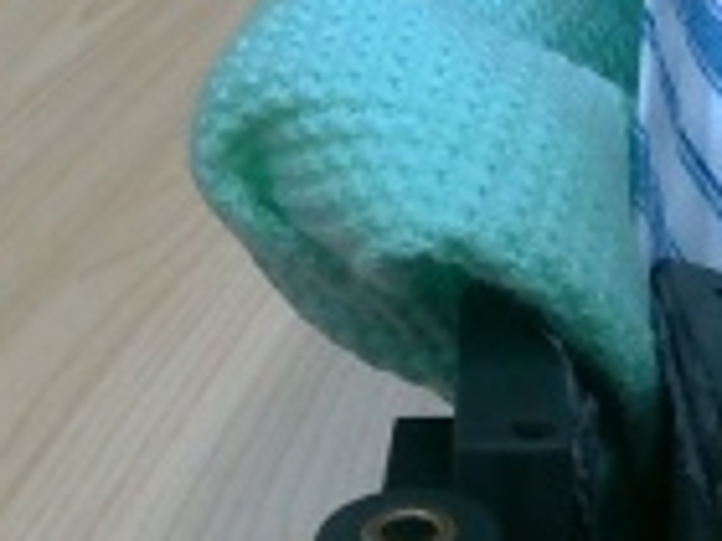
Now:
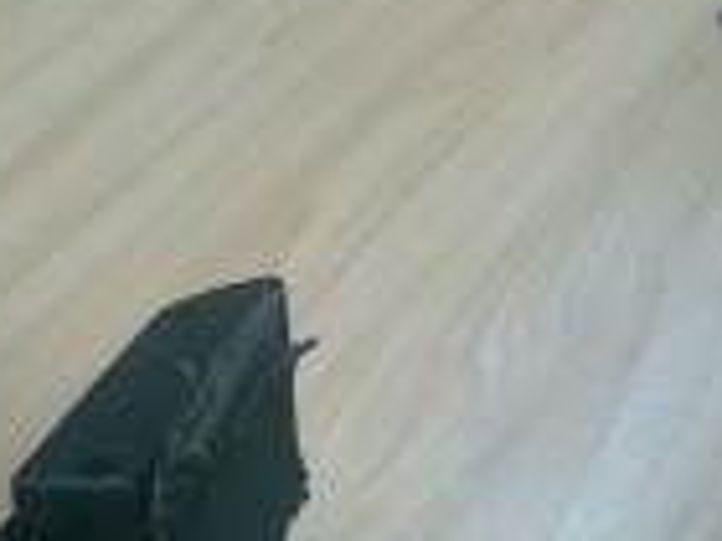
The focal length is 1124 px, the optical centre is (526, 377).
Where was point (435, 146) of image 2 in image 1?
[109, 335]
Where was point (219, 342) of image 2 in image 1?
on the gripper
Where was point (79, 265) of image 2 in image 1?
out of view
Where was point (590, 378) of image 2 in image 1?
out of view
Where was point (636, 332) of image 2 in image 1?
out of view
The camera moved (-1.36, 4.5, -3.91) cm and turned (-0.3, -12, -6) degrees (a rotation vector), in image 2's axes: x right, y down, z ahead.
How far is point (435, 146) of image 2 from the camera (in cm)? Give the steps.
Match in image 1: (109, 335)
Lens distortion: small
Corrected for the turn = (109, 335) rotated by (0.3, 12, 6) degrees = (367, 302)
Disparity in y = 302 - 146 = 156 px
Pixels from centre = 302 - 377 = -75 px
Depth = (focal length × move down - pixels from centre × move ahead) / disparity = (1124 × 4.5 - (-75) × (-3.91)) / 156 = (5058 - 293.25) / 156 = 4764.75 / 156 = 30.5 cm
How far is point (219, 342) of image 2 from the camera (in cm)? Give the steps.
Match in image 1: it moves with the camera, so can't triangulate
Depth ≈ 9.4 cm
